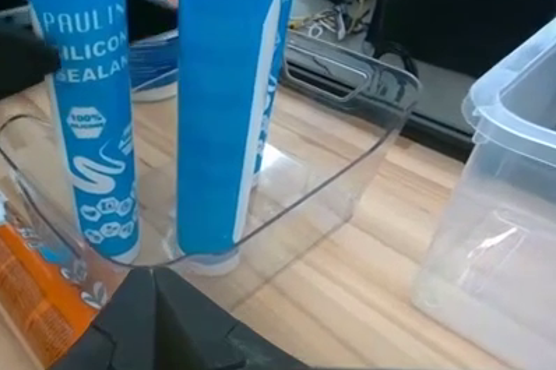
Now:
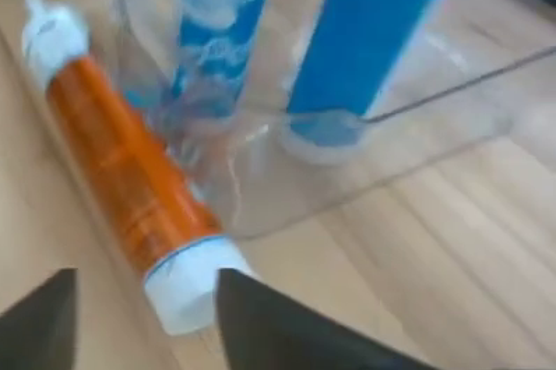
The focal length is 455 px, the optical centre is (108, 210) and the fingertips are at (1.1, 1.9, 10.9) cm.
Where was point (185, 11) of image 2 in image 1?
[74, 184]
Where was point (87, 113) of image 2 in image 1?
[13, 273]
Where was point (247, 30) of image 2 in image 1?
[127, 189]
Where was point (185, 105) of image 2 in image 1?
[92, 254]
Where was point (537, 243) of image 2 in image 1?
[391, 311]
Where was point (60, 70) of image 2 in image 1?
out of view
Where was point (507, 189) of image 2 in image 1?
[359, 267]
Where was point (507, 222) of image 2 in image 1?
[366, 295]
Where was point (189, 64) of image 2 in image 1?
[88, 221]
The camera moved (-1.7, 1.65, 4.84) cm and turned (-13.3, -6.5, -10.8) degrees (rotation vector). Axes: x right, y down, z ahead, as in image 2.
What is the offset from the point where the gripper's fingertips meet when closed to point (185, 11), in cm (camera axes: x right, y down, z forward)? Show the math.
Same point in image 1: (74, 184)
Lens distortion: small
With the camera's turn undone = (74, 184) rotated by (13.3, 6.5, 10.8) degrees = (141, 74)
Shift in y = 74 − 11 = 63 px
Pixels from centre = 74 − 210 = -136 px
Depth = (focal length × move down − pixels from centre × move ahead) / shift = (455 × 1.65 − (-136) × 4.84) / 63 = (750.75 − (-658.24)) / 63 = 1408.99 / 63 = 22.4 cm
Right of the camera = (x − centre x) × depth / focal length = (185 − 108) × 22.4 / 455 = 3.8 cm
Down from the camera = (y − centre y) × depth / focal length = (11 − 210) × 22.4 / 455 = -9.8 cm
From the fingertips = (right, down, depth) − fingertips = (3.8, -9.8, 22.4) − (1.1, 1.9, 10.9) = (2.7, -11.7, 11.5) cm
Would closing now pinch that exact spot? no
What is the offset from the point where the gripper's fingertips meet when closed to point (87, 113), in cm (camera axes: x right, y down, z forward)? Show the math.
Same point in image 1: (13, 273)
Lens distortion: small
With the camera's turn undone = (13, 273) rotated by (13.3, 6.5, 10.8) degrees = (66, 153)
Shift in y = 153 − 113 = 40 px
Pixels from centre = 153 − 210 = -57 px
Depth = (focal length × move down − pixels from centre × move ahead) / shift = (455 × 1.65 − (-57) × 4.84) / 40 = (750.75 − (-275.88)) / 40 = 1026.63 / 40 = 25.7 cm
Right of the camera = (x − centre x) × depth / focal length = (87 − 108) × 25.7 / 455 = -1.2 cm
Down from the camera = (y − centre y) × depth / focal length = (113 − 210) × 25.7 / 455 = -5.5 cm
From the fingertips = (right, down, depth) − fingertips = (-1.2, -5.5, 25.7) − (1.1, 1.9, 10.9) = (-2.3, -7.4, 14.8) cm
Would closing now pinch that exact spot? no
